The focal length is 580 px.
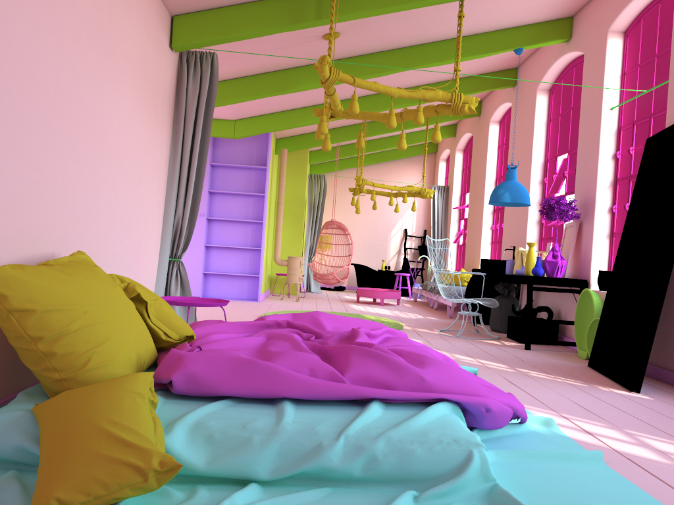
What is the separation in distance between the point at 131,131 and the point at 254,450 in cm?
299

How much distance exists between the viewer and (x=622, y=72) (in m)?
6.46

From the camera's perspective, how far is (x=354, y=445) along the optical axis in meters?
2.26

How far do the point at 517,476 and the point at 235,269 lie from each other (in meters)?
8.25

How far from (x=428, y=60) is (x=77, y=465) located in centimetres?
664

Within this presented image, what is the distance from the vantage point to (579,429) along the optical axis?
3.31 meters

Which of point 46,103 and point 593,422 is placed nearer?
point 46,103

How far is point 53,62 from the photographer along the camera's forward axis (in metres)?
3.04

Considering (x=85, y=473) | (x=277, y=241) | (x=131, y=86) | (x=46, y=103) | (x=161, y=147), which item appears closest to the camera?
(x=85, y=473)

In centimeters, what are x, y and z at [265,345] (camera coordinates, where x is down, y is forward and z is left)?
(46, 314, 38)

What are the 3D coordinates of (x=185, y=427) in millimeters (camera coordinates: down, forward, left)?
(651, 2260, 587)

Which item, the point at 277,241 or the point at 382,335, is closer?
the point at 382,335

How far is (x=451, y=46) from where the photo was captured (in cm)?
734

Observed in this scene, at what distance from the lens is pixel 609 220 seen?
21.3ft

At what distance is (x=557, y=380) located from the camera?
4758 mm

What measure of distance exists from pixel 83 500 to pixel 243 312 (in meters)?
6.52

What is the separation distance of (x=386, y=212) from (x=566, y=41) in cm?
845

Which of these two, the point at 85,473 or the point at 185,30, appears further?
the point at 185,30

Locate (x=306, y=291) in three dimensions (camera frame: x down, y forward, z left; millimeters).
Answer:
(749, 13484, 707)

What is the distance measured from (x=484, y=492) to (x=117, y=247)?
3.08 meters

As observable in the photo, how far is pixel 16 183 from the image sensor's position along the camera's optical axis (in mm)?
2753

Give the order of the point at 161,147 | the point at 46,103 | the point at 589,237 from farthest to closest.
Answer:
the point at 589,237 > the point at 161,147 > the point at 46,103

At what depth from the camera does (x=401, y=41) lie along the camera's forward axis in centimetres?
709
